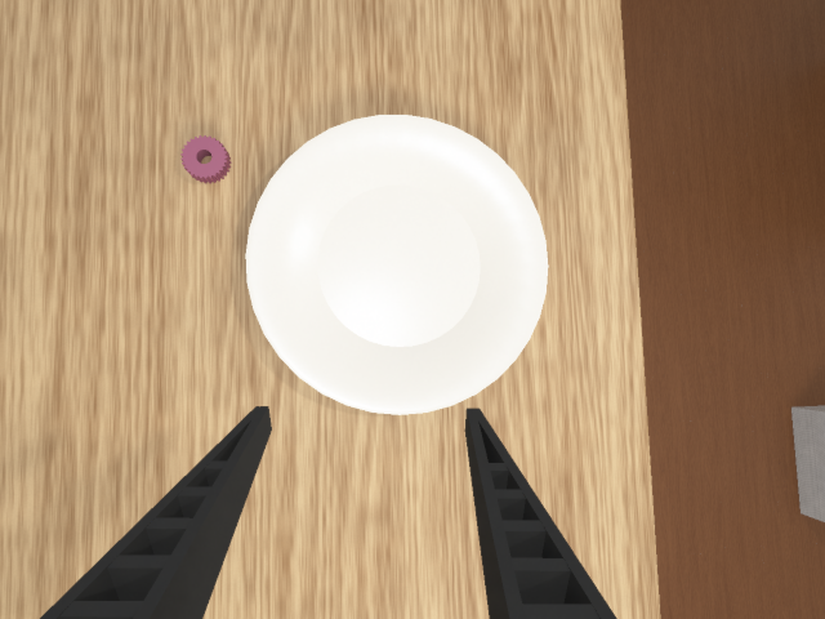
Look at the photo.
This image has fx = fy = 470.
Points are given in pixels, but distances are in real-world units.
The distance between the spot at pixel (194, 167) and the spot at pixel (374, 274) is 11.4 cm.
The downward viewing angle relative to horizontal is 82 deg.
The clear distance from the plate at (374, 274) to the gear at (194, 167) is 2.8 cm.
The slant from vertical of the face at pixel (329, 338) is 67 deg.
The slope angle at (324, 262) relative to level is 1 deg.
